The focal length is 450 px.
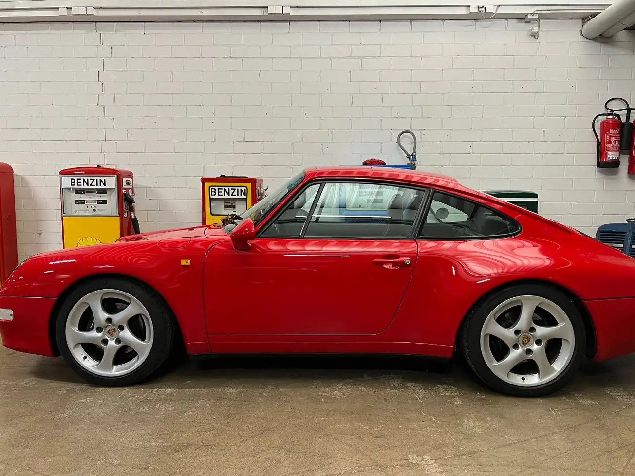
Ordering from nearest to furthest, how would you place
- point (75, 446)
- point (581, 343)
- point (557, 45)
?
1. point (75, 446)
2. point (581, 343)
3. point (557, 45)

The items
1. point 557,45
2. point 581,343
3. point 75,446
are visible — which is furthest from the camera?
point 557,45

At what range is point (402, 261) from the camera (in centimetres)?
244

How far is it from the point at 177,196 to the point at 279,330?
3.46m

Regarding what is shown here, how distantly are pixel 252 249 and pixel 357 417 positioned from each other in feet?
3.37

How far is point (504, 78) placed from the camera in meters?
5.18

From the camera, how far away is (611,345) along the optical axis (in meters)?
2.43

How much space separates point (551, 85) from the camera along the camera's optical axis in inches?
203

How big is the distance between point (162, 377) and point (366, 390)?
4.04ft

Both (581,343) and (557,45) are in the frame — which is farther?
(557,45)

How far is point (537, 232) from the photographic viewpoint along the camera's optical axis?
8.27 ft

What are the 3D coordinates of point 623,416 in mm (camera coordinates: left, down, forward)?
(-1571, 918, 2286)

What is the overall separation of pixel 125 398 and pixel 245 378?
2.17 feet

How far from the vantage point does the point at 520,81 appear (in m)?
5.17

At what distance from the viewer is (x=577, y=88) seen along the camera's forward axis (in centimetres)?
513

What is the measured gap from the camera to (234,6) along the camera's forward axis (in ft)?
16.9

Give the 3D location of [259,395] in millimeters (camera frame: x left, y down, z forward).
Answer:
(318, 872, 2505)

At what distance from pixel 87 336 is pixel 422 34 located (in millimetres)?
4621

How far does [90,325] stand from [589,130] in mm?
5419

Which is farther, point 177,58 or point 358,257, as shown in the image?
point 177,58

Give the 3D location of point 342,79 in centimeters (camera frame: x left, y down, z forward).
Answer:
(-30, -186, 528)

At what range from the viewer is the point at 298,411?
2.33 m
